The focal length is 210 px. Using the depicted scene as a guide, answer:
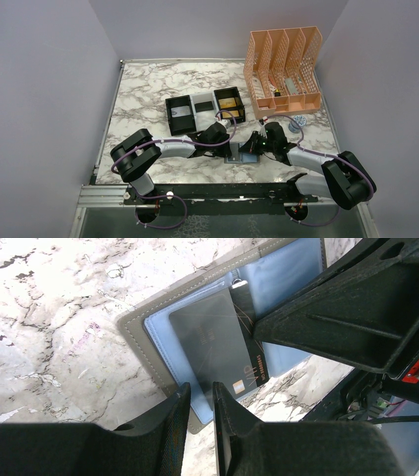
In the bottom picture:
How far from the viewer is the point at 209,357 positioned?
0.490 ft

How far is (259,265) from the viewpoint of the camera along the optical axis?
144mm

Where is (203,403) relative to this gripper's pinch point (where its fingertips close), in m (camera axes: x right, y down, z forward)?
(0.001, 0.015, 0.012)

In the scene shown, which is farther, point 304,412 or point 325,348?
point 304,412

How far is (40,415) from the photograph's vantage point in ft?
0.378

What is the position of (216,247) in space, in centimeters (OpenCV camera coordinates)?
(0.3, -7.3, 14.1)

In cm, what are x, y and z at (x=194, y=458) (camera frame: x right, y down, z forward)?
(-1.4, 8.3, 18.1)

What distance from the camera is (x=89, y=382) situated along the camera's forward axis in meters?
0.124

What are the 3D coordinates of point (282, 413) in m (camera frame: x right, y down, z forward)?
(0.075, 0.056, 0.226)

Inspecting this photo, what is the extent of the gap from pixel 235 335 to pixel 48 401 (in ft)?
0.391

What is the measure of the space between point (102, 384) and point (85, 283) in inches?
2.24

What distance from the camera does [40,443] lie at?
31mm

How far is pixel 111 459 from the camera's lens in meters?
0.039

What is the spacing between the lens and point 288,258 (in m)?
0.151

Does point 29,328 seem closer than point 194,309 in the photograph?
Yes

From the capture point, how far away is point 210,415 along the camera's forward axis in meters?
0.169

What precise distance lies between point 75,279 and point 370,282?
0.500 ft

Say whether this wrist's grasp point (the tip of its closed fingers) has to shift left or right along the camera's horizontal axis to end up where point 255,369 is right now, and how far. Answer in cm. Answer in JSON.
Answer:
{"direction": "right", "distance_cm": 4.2}

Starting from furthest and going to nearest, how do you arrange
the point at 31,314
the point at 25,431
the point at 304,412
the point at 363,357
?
1. the point at 304,412
2. the point at 363,357
3. the point at 31,314
4. the point at 25,431

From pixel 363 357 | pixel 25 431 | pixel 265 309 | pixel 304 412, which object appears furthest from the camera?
pixel 304 412

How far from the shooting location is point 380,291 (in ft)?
0.369

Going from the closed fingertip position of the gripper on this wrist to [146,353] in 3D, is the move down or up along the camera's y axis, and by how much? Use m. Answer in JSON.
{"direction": "up", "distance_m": 0.022}

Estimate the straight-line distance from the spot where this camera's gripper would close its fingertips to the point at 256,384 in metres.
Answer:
0.054

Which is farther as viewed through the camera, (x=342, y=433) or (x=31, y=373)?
(x=31, y=373)

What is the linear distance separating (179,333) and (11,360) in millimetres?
85

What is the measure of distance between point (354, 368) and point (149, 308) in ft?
0.904

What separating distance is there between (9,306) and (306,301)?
0.151 m
